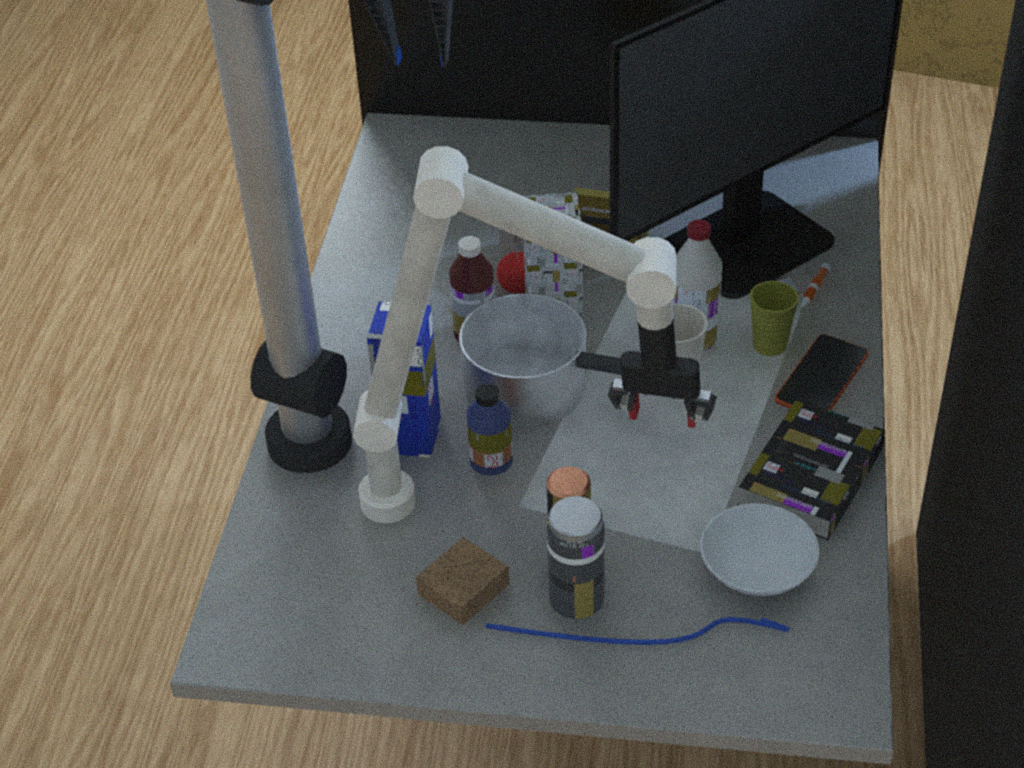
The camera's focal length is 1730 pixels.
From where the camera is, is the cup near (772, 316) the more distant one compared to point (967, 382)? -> No.
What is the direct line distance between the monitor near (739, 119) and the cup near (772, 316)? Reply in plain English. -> Estimated: 28 centimetres.
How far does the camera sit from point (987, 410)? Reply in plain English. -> Approximately 259 centimetres.
